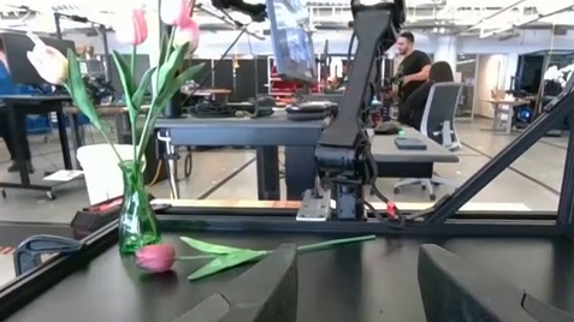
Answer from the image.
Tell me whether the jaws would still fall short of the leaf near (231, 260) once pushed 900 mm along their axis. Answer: No
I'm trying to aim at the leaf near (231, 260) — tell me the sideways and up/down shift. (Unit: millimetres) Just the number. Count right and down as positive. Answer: -133, +202
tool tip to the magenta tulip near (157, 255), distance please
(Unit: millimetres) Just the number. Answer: 439
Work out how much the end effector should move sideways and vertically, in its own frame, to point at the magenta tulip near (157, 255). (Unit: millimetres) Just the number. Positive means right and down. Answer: -221, +184
